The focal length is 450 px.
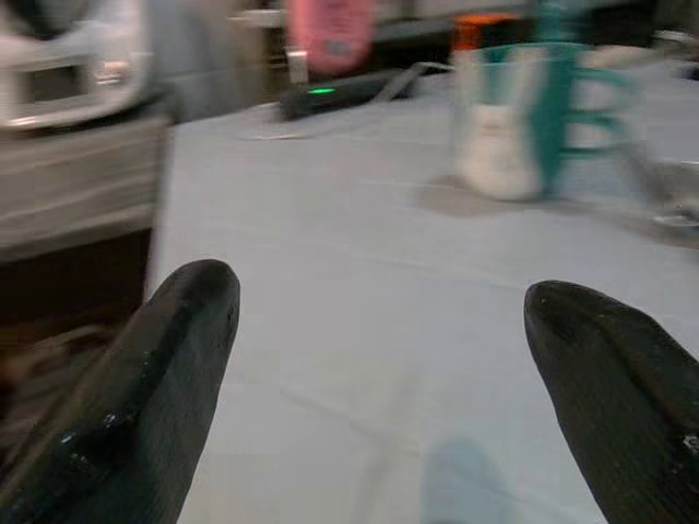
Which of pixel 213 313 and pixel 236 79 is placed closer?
pixel 213 313

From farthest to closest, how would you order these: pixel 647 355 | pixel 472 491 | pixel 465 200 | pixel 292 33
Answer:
pixel 292 33
pixel 465 200
pixel 472 491
pixel 647 355

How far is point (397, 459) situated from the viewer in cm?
15.9

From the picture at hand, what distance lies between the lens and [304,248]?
0.295 m

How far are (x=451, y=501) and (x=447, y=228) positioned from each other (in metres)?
0.183

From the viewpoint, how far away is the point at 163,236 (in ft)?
1.123

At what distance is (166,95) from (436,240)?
28.48 inches

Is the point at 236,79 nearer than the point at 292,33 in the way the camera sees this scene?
No

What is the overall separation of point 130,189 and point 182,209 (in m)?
0.095

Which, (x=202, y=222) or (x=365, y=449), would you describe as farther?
(x=202, y=222)

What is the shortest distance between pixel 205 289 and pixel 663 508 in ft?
0.262

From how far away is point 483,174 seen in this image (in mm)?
309

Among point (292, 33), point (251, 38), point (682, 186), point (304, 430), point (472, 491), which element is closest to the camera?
point (472, 491)

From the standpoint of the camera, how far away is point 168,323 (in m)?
0.070

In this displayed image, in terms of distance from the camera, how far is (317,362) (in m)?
0.204

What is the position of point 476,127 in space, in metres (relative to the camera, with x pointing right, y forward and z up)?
(0.083, 0.294, 0.089)

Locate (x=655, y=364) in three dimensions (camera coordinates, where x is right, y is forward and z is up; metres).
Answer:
(0.044, 0.064, -0.015)

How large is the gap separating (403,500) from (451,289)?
0.386 feet

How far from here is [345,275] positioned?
0.857ft

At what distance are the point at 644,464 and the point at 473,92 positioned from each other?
265mm

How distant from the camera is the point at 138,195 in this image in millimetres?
420

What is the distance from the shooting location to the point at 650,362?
0.065 metres

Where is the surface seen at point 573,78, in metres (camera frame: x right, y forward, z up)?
(0.128, 0.253, 0.105)
